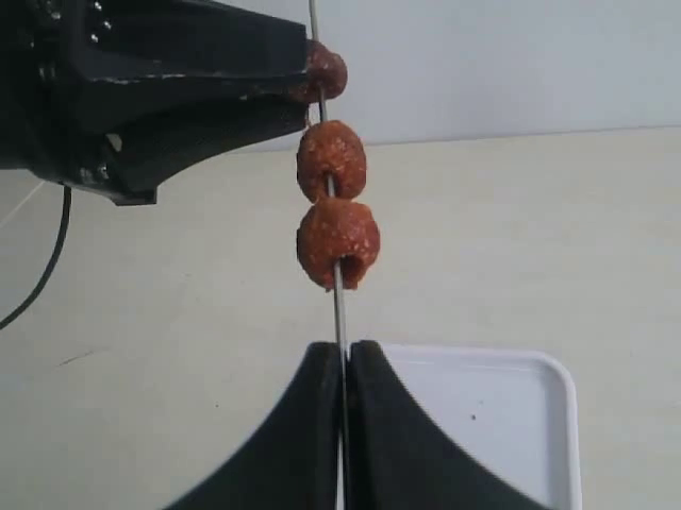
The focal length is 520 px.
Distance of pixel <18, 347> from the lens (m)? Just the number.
0.606
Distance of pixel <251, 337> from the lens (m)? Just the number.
0.506
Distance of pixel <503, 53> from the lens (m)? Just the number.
0.523
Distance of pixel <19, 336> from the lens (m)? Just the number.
0.619
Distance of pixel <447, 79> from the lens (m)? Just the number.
0.565
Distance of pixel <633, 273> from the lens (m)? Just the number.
0.425
